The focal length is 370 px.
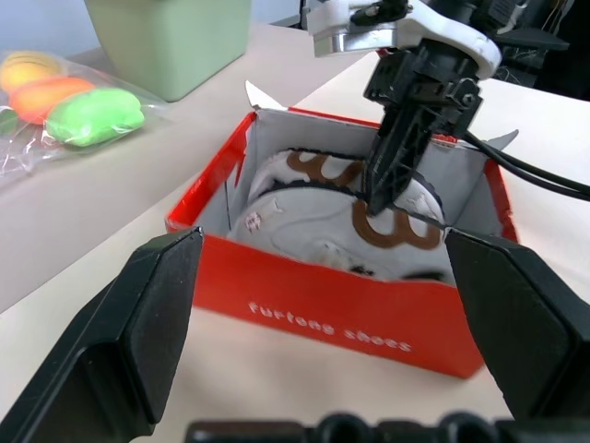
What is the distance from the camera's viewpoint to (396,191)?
0.774 feet

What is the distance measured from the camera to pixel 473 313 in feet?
0.289

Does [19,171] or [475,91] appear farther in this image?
[19,171]

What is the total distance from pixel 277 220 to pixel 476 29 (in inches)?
6.11

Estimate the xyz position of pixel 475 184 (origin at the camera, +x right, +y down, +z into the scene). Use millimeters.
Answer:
(140, -30, 280)

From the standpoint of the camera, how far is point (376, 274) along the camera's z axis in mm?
220

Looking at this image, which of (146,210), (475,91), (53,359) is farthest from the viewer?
(146,210)

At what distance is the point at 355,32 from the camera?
173 mm

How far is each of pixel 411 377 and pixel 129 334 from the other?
0.201 meters

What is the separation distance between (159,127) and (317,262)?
0.294 m

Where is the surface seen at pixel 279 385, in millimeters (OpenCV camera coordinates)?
(-9, 94, 209)

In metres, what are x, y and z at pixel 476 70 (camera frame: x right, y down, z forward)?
(0.099, -0.084, 0.197)

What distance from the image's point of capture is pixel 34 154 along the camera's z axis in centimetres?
35.1

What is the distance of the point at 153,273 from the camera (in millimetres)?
70

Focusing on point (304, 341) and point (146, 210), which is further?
point (146, 210)

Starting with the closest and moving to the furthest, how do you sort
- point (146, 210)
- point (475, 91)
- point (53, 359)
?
point (53, 359)
point (475, 91)
point (146, 210)

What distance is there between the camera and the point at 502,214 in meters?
0.230

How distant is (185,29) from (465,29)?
1.141 ft

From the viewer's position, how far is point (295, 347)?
22.8 cm

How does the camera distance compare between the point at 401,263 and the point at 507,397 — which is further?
the point at 401,263

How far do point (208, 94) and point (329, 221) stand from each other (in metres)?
0.348

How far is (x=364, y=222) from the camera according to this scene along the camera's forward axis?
0.230 m

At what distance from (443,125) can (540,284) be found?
17.0 cm
